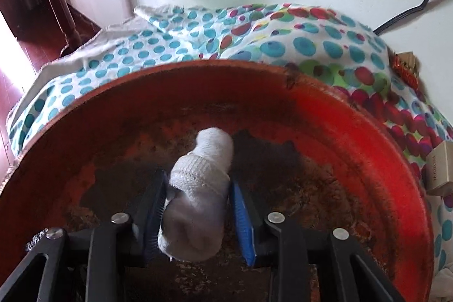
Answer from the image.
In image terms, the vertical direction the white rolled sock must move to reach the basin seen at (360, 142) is up.
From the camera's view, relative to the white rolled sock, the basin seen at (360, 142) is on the right.
